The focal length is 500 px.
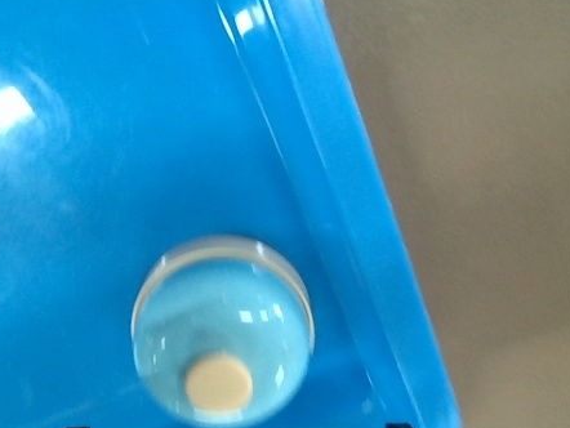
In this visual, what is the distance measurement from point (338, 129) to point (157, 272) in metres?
0.077

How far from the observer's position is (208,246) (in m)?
0.168

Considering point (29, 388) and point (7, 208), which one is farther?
point (29, 388)

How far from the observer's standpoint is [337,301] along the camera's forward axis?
18.1 cm

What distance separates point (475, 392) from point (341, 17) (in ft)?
0.501

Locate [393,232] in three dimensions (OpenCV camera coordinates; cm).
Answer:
(3.2, 0.6, 14.6)

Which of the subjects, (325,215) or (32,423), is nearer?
(325,215)

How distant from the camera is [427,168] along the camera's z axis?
0.173 m

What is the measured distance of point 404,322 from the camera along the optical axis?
0.155 meters

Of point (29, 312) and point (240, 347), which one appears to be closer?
point (240, 347)

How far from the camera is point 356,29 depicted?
0.525ft

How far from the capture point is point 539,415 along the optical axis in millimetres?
206

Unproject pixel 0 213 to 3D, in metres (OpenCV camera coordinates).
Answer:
(-0.098, 0.000, 0.168)

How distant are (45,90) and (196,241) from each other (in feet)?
0.221

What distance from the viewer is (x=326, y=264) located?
0.176 meters

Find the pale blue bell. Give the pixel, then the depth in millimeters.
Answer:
(222, 333), 144 millimeters

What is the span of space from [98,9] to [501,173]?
0.141 metres

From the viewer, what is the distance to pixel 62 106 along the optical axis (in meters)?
0.159
